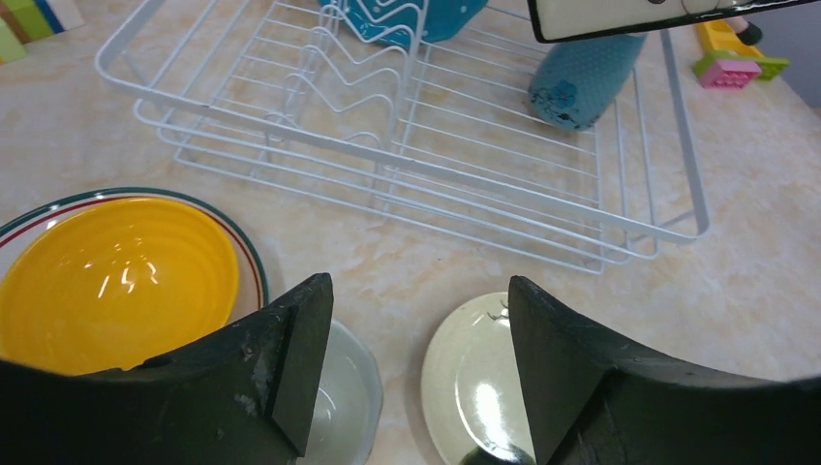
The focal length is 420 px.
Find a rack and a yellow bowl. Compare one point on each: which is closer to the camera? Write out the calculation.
Rack: pixel (391, 130), depth ≈ 41.1 cm
Yellow bowl: pixel (121, 285), depth ≈ 25.7 cm
Comparison: 25.7 < 41.1
Closer to the camera: yellow bowl
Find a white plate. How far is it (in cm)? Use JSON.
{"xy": [471, 389], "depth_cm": 30.4}
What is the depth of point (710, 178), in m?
0.471
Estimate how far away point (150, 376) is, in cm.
6.0
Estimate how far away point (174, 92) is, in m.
0.389
